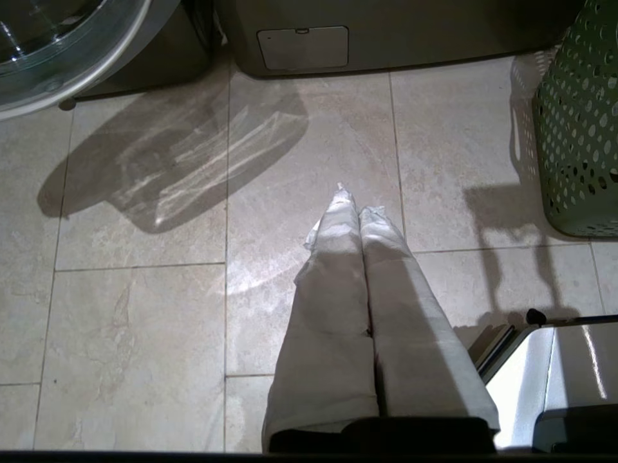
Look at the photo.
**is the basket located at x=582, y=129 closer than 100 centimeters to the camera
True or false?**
True.

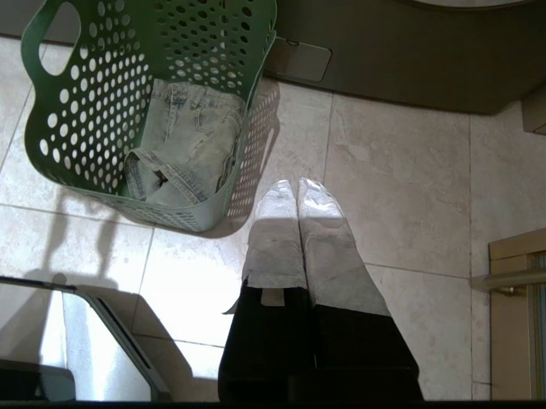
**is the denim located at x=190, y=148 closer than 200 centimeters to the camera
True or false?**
True.

